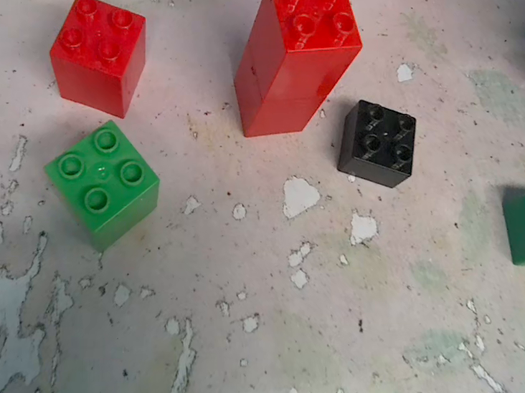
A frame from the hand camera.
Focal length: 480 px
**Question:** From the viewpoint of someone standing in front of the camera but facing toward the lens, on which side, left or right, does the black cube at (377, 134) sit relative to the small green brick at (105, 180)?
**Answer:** Left.

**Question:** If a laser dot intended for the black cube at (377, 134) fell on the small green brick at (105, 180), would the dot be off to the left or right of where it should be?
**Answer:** Left.

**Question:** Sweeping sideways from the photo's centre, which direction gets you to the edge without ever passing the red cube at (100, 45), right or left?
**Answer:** Right.

